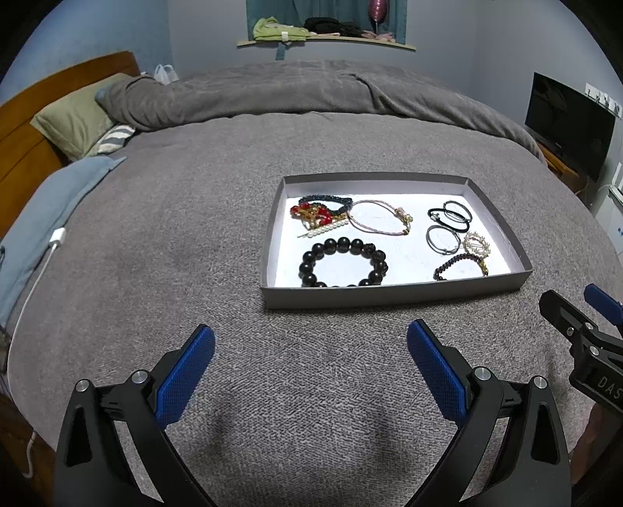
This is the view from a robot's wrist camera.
* **3D distance between the spot at pixel (394, 208) and the spot at pixel (253, 212) (metres):** 0.19
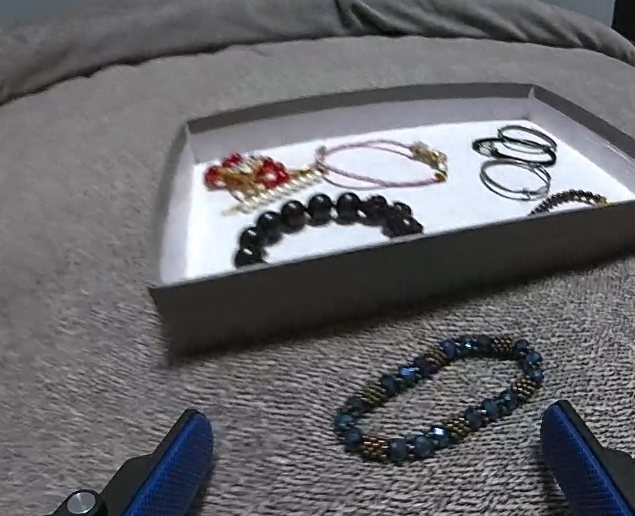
* **3D distance between the spot at pixel (245, 41) and the spot at pixel (523, 350) (metres):** 0.71
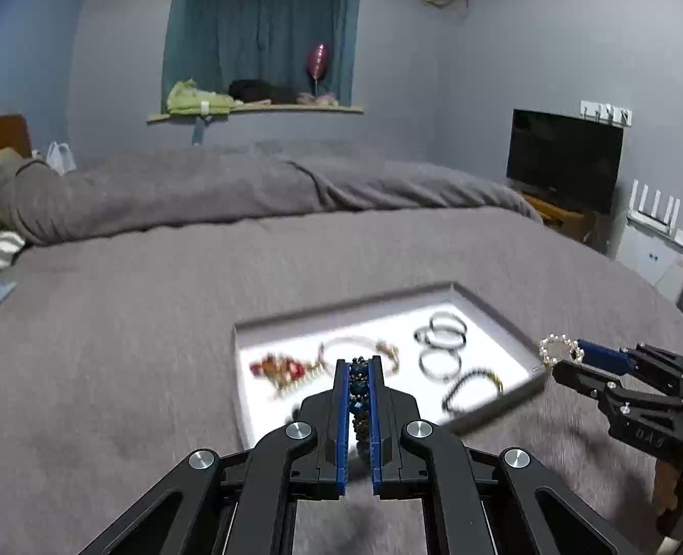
* **3D distance between the spot at pixel (417, 130) and the spot at pixel (504, 236) (metres):** 2.12
